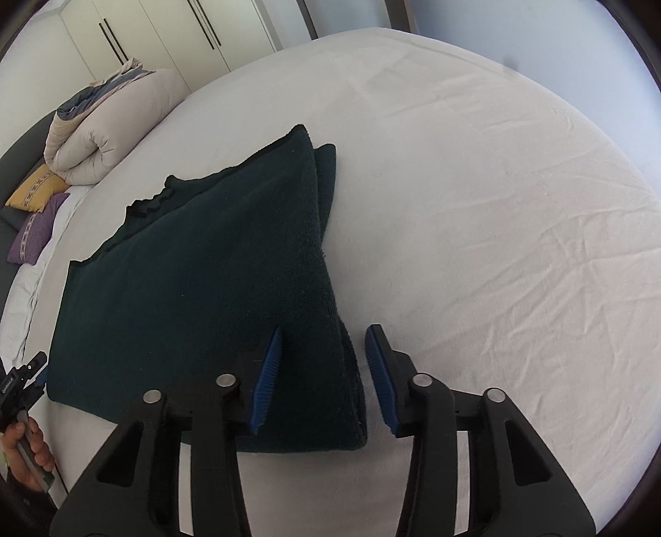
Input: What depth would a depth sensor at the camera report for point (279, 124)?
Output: 42.4 centimetres
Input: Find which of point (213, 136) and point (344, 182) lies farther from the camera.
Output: point (213, 136)
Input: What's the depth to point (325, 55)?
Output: 67.9 centimetres
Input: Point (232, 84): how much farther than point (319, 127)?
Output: 45.8 centimetres
